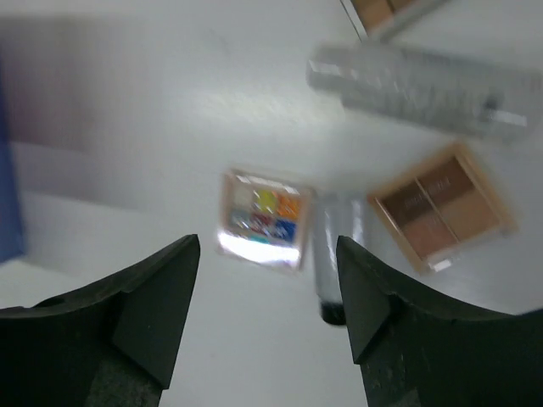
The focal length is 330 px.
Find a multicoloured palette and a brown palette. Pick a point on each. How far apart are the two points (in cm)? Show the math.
Multicoloured palette: pixel (263, 231), depth ≈ 26.6 cm
Brown palette: pixel (442, 203), depth ≈ 21.6 cm
Gap in the image plane ≈ 12.1 cm
Depth gap = 26.6 − 21.6 = 5.0 cm
Distance = √(gap in the image plane² + depth gap²) = √(12.1² + 5.0²) = 13.1 cm
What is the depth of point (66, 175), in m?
0.316
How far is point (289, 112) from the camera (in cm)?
23.6
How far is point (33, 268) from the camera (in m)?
0.368
